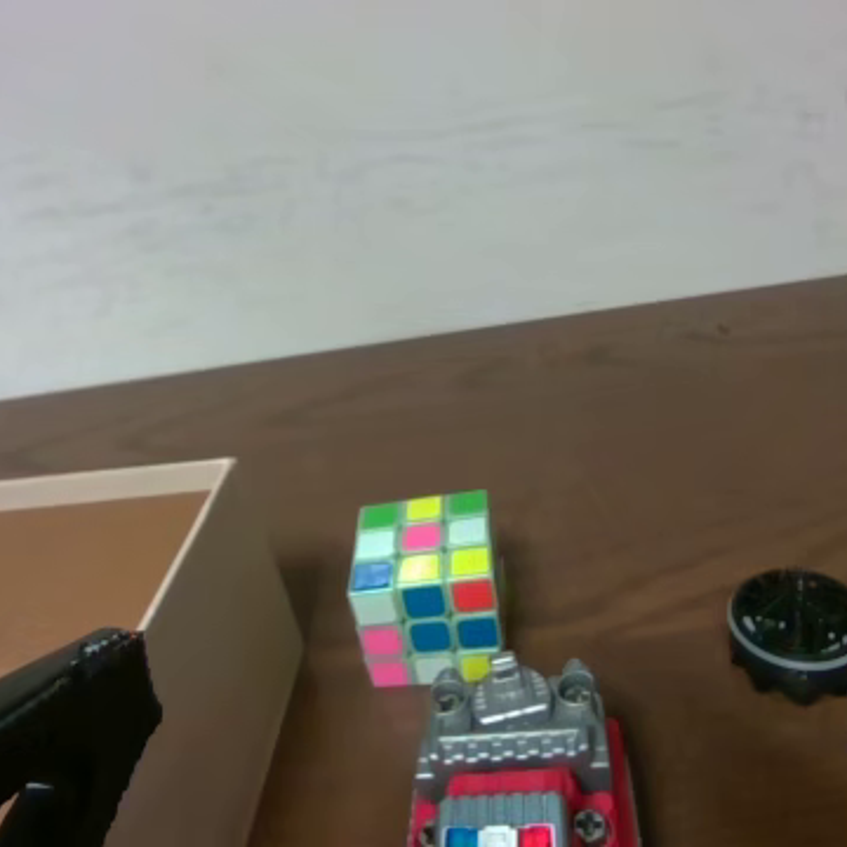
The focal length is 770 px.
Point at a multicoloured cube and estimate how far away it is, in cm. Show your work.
Pixel: (424, 587)
Endpoints: (351, 600), (496, 582)
Size in pixels = sqrt((496 - 351)^2 + (600 - 582)^2) = 146 px
Real size ≈ 5.4 cm
Distance = focal length * real size / size in pixels = 770 * 5.4 / 146 = 28.5 cm
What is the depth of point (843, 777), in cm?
25.1
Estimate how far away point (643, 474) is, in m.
0.41
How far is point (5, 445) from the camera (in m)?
0.55
